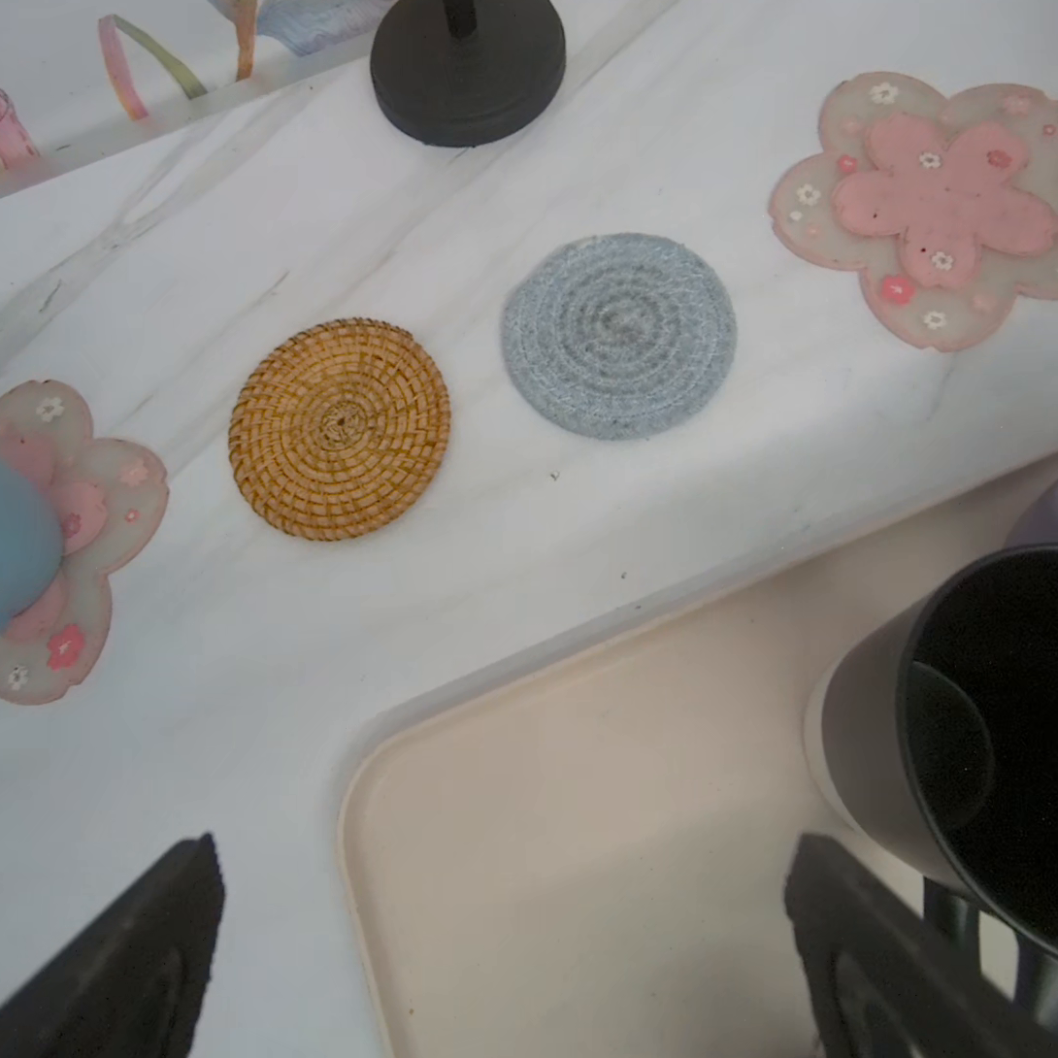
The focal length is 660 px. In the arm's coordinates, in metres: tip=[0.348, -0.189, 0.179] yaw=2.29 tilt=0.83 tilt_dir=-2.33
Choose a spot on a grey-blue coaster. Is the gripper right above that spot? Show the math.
Grey-blue coaster: pixel (615, 318)
Where the gripper would land: (546, 815)
Offset right in the image ≈ 0.040 m
Offset up in the image ≈ 0.203 m
Image right, in the arm's axes = (cos(yaw), sin(yaw)) = (cos(2.29), sin(2.29)) = (-0.659, 0.752)
Image up, in the arm's axes = (-sin(yaw), cos(yaw)) = (-0.752, -0.659)
Move = offset right · image right + offset up · image up = 0.040 · (-0.659, 0.752) + 0.203 · (-0.752, -0.659) = (-0.179, -0.104) m
New position = tip + move = (0.348, -0.189) + (-0.179, -0.104) = (0.169, -0.293) m
Length of the move = √((-0.179)² + (-0.104)²) = 0.207 m
Lined up (within 0.02 m)? 0.207 ≥ 0.02, so no
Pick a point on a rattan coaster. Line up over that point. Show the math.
Rattan coaster: pixel (344, 404)
Where the gripper would land: (546, 815)
Offset right in the image ≈ -0.091 m
Offset up in the image ≈ 0.170 m
Image right, in the arm's axes = (cos(yaw), sin(yaw)) = (cos(2.29), sin(2.29)) = (-0.659, 0.752)
Image up, in the arm's axes = (-sin(yaw), cos(yaw)) = (-0.752, -0.659)
Move = offset right · image right + offset up · image up = -0.091 · (-0.659, 0.752) + 0.170 · (-0.752, -0.659) = (-0.068, -0.180) m
New position = tip + move = (0.348, -0.189) + (-0.068, -0.180) = (0.280, -0.369) m
Length of the move = √((-0.068)² + (-0.180)²) = 0.192 m
Lined up to begin with (within 0.02 m)? 0.192 ≥ 0.02, so no
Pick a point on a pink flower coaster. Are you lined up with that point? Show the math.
Pink flower coaster: pixel (939, 201)
Where the gripper would land: (546, 815)
Offset right in the image ≈ 0.200 m
Offset up in the image ≈ 0.254 m
Image right, in the arm's axes = (cos(yaw), sin(yaw)) = (cos(2.29), sin(2.29)) = (-0.659, 0.752)
Image up, in the arm's axes = (-sin(yaw), cos(yaw)) = (-0.752, -0.659)
Move = offset right · image right + offset up · image up = 0.200 · (-0.659, 0.752) + 0.254 · (-0.752, -0.659) = (-0.323, -0.017) m
New position = tip + move = (0.348, -0.189) + (-0.323, -0.017) = (0.025, -0.206) m
Length of the move = √((-0.323)² + (-0.017)²) = 0.323 m
Lined up (within 0.02 m)? 0.323 ≥ 0.02, so no
